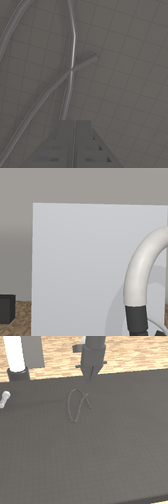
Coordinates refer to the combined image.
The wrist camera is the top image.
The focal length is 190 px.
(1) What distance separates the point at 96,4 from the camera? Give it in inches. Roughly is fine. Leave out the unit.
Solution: 5
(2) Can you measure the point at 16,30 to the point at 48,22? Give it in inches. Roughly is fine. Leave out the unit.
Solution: 1
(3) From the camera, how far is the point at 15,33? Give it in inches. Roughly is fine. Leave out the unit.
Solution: 6
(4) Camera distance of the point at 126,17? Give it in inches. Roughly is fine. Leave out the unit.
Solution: 5
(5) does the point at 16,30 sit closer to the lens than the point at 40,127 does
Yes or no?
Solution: Yes.
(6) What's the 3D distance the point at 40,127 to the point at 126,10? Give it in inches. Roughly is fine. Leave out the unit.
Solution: 5
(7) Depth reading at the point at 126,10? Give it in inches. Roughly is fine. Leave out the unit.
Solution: 5
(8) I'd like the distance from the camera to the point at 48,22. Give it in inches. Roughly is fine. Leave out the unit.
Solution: 5
